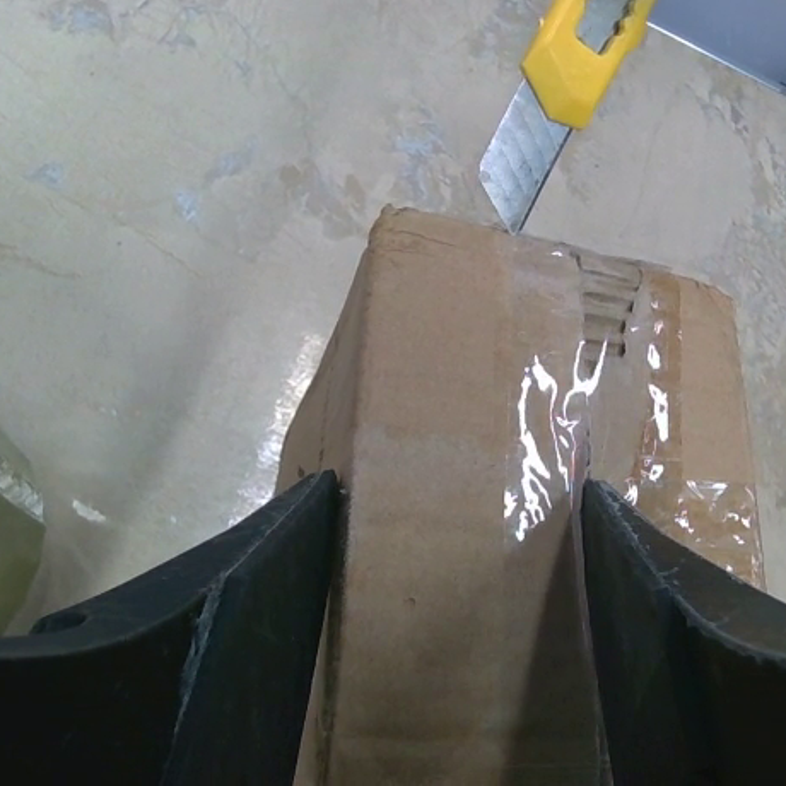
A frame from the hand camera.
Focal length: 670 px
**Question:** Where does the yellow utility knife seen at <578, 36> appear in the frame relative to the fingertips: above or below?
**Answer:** above

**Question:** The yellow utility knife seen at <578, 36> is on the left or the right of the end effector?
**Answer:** right

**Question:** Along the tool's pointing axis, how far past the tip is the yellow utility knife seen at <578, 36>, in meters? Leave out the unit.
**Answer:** 0.082

